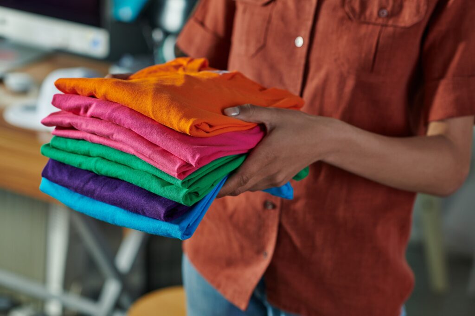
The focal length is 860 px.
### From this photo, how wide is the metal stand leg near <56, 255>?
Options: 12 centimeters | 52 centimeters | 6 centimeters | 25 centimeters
6 centimeters

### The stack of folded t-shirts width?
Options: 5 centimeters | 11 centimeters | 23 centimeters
23 centimeters

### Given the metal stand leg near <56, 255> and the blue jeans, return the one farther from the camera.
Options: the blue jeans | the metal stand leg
the metal stand leg

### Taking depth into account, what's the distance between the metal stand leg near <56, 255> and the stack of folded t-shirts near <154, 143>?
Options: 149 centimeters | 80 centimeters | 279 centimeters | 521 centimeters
149 centimeters

